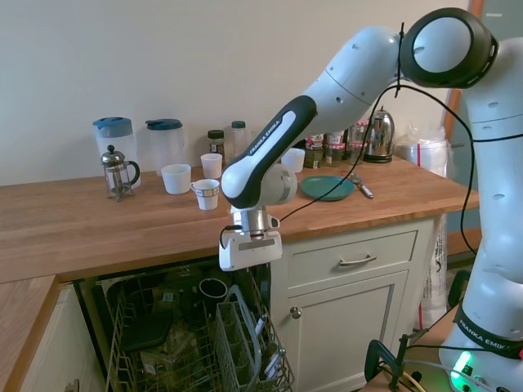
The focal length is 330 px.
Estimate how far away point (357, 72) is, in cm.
54.1
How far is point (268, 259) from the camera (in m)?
0.788
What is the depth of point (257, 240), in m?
0.771
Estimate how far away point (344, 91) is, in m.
0.557
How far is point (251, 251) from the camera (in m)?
0.742
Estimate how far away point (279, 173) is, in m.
0.682
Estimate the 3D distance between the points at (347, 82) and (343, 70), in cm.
2.1
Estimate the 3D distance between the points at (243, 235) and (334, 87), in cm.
36.4
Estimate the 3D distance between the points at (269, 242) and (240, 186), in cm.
23.3
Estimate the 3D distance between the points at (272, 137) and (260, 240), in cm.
28.2
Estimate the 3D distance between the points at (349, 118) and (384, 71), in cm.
9.4
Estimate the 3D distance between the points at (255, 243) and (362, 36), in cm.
47.4
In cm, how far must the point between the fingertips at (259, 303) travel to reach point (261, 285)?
4.3
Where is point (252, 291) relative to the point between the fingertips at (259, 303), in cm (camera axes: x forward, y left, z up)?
-2.9, 1.6, 3.5
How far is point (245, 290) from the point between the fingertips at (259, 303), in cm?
5.3
